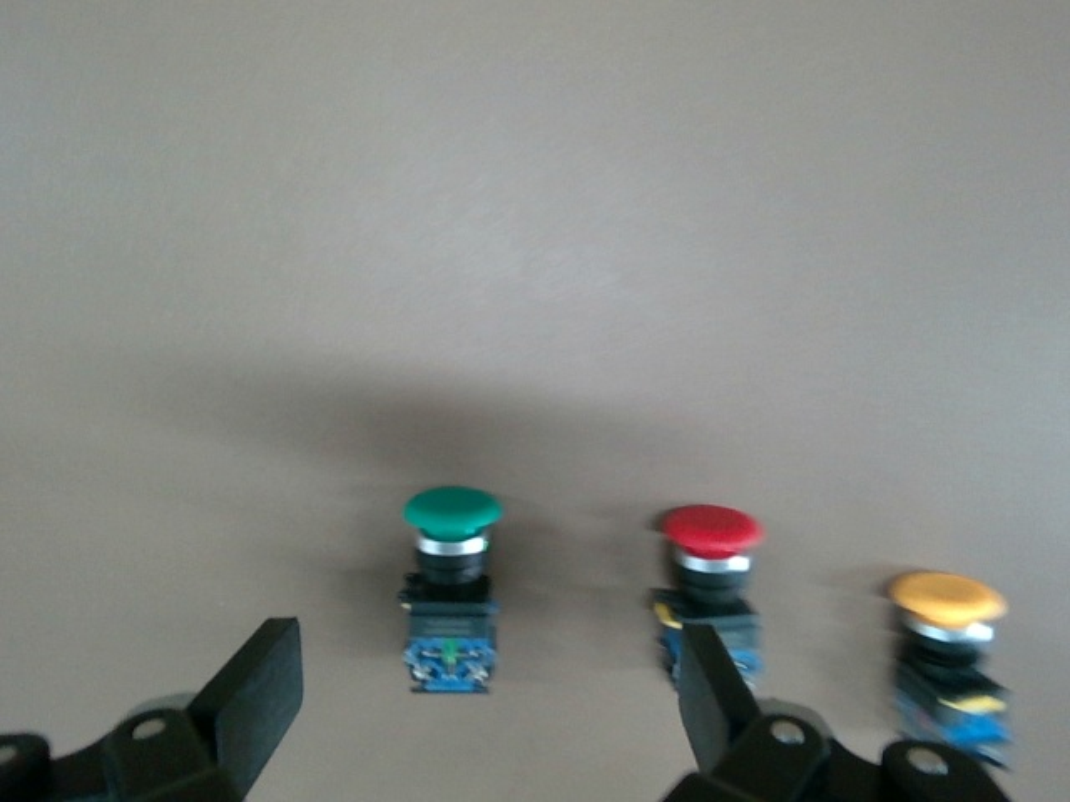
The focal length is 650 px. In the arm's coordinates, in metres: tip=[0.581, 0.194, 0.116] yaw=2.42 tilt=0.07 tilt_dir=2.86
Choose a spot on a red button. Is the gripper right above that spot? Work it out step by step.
Red button: at (713, 578)
Where the gripper would land: (493, 532)
Error right in the picture ≈ 0.087 m
Error up in the picture ≈ -0.020 m
Picture right, in the arm's axes = (cos(yaw), sin(yaw)) = (cos(2.42), sin(2.42)) = (-0.751, 0.661)
Picture up, in the arm's axes = (-sin(yaw), cos(yaw)) = (-0.661, -0.751)
Move = error right × picture right + error up × picture up = 0.087 × (-0.751, 0.661) + (-0.020) × (-0.661, -0.751) = (-0.052, 0.073) m
Target = tip + move = (0.581, 0.194) + (-0.052, 0.073) = (0.529, 0.267) m
Distance to move = √((-0.052)² + 0.073²) = 0.090 m
Lined up (within 0.02 m)? 0.090 ≥ 0.02, so no
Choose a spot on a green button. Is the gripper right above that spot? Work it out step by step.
Green button: at (452, 585)
Where the gripper would land: (493, 532)
Error right in the picture ≈ -0.017 m
Error up in the picture ≈ -0.020 m
Picture right, in the arm's axes = (cos(yaw), sin(yaw)) = (cos(2.42), sin(2.42)) = (-0.751, 0.661)
Picture up, in the arm's axes = (-sin(yaw), cos(yaw)) = (-0.661, -0.751)
Move = error right × picture right + error up × picture up = -0.017 × (-0.751, 0.661) + (-0.020) × (-0.661, -0.751) = (0.026, 0.004) m
Target = tip + move = (0.581, 0.194) + (0.026, 0.004) = (0.607, 0.198) m
Distance to move = √(0.026² + 0.004²) = 0.026 m
Lined up (within 0.02 m)? 0.026 ≥ 0.02, so no
